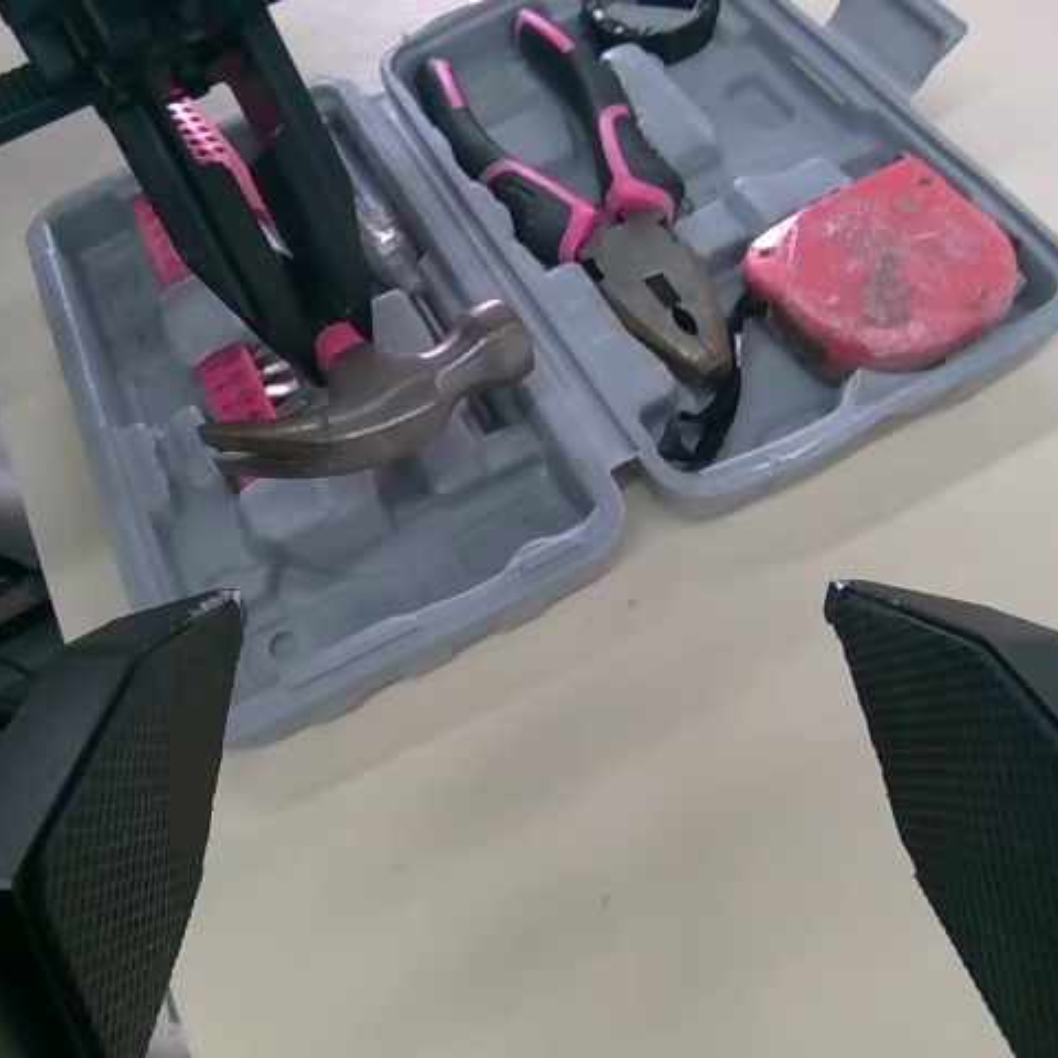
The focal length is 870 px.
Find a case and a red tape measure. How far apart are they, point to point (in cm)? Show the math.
Case: pixel (411, 560), depth ≈ 21.8 cm
Red tape measure: pixel (882, 265), depth ≈ 22.1 cm
Offset across the image ≈ 14.1 cm
Depth offset = 22.1 - 21.8 = 0.3 cm
Total distance = sqrt(offset across the image^2 + depth offset^2) = sqrt(14.1^2 + 0.3^2) = 14.1 cm
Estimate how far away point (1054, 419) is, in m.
0.220
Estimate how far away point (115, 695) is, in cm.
6.9
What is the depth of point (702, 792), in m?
0.193
